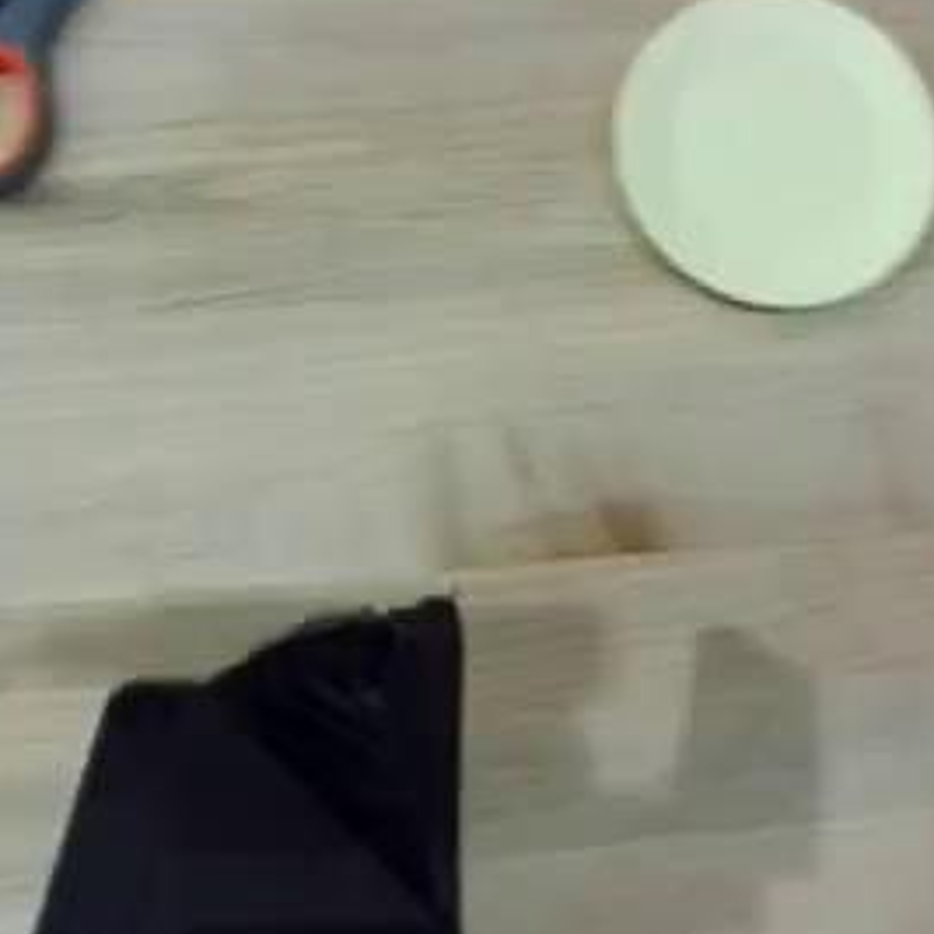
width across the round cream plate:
115 mm.
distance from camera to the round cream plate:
438 mm.
